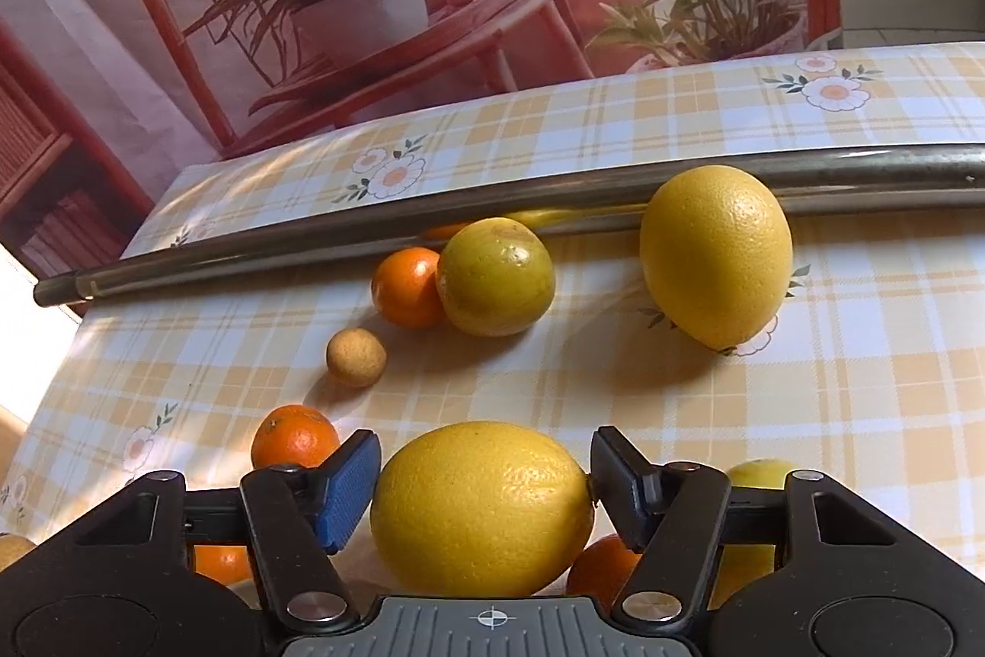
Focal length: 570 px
<question>If this photo were rotated 90 degrees clockwise, would the orange fruit located at (x=404, y=280) end up below or above the yellow lemon located at (x=712, y=236)?</question>
<answer>above</answer>
<question>If a laser pointer's dot moved from the yellow lemon located at (x=712, y=236) to the orange fruit located at (x=404, y=280) on a screen displaying this picture, would it travel left or right?</question>
<answer>left</answer>
<question>Is it a mistake to think the small tan round fruit located at (x=357, y=357) is smaller in real life than the yellow lemon located at (x=712, y=236)?</question>
<answer>no</answer>
<question>A snug case is made for the yellow lemon located at (x=712, y=236) and another for the small tan round fruit located at (x=357, y=357). Which case should the gripper reach for to store the yellow lemon located at (x=712, y=236), the smaller box or the bigger box?</question>
<answer>the bigger box</answer>
